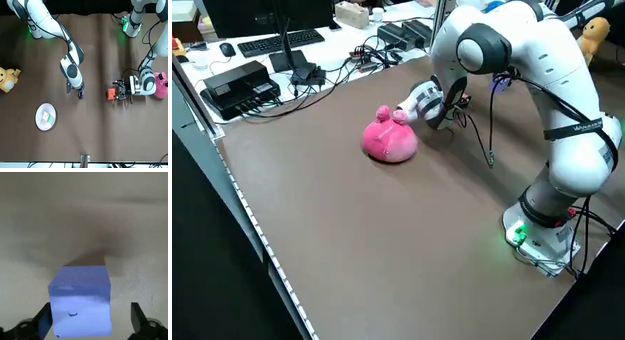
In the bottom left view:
Q1. From the jaws, how far left or right is the purple block seen at column 81, row 301 (inches)? Tell me briefly.
A1. 0.4 inches to the left.

Q2. Tell me how far into the scene the purple block seen at column 81, row 301 sits, measured from the camera. (in inches) Tell me briefly.
A2. 4.9 inches.

Q3. Looking at this wrist-camera photo, should the end effector go up or down to be pointed right at the purple block seen at column 81, row 301? Tell me briefly.
A3. Direction: up.

